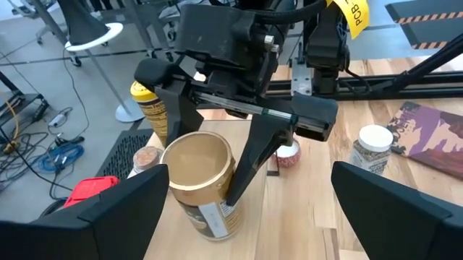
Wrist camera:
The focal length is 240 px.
Question: Any idea how wide the tan-lidded jar at (x=198, y=159) is? Report lengths in millimetres.
Answer: 47

Question: nearer the camera? the tan-lidded jar at (x=198, y=159) or the lid at (x=375, y=136)
Answer: tan-lidded jar

Question: quick check: the book or the white-lidded jar at (x=370, y=154) closer to cam?
Answer: white-lidded jar

